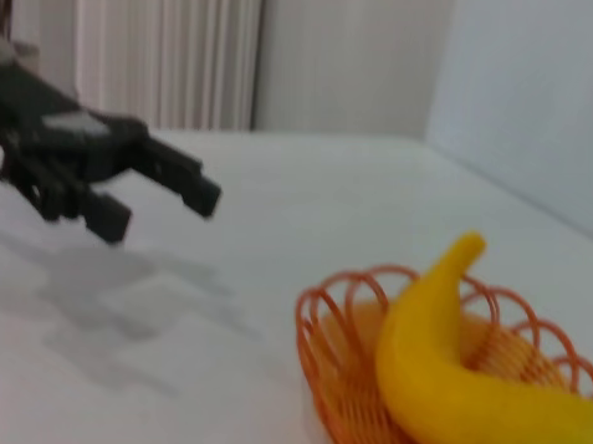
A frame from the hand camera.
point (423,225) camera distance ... 61 cm
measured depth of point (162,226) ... 54 cm
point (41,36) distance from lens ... 194 cm
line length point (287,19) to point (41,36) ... 65 cm
